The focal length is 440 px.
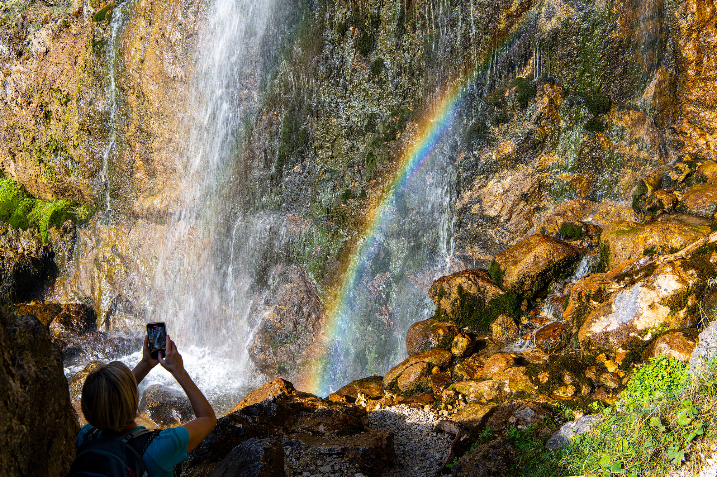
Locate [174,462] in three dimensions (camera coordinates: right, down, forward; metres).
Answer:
(-0.85, 1.04, 2.03)

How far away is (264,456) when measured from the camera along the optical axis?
302 cm

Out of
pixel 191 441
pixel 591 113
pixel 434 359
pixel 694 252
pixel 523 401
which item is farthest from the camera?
pixel 591 113

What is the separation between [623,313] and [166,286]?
1191 cm

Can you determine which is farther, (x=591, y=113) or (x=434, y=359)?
(x=591, y=113)

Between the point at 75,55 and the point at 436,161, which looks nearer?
the point at 436,161

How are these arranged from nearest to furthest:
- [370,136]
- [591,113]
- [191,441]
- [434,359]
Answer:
[191,441]
[434,359]
[591,113]
[370,136]

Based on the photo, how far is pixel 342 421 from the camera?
5223 mm

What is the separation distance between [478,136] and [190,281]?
9.04m

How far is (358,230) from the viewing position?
11.6m

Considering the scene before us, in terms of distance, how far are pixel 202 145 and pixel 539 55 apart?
9.14 meters

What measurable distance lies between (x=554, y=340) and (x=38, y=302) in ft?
47.5

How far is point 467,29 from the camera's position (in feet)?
33.7

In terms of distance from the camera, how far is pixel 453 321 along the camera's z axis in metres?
8.55

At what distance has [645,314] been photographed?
5594 mm

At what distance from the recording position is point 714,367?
10.3 feet

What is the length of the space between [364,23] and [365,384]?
8.57 m

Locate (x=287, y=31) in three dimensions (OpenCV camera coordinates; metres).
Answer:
(-1.88, -5.50, 11.68)

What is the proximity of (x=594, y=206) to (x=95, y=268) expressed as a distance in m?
14.3

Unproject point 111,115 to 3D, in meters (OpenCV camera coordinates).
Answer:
(-7.55, -3.75, 13.46)

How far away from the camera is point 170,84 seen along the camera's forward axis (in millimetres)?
12516

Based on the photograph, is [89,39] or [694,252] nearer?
[694,252]

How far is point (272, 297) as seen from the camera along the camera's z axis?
11.6 m
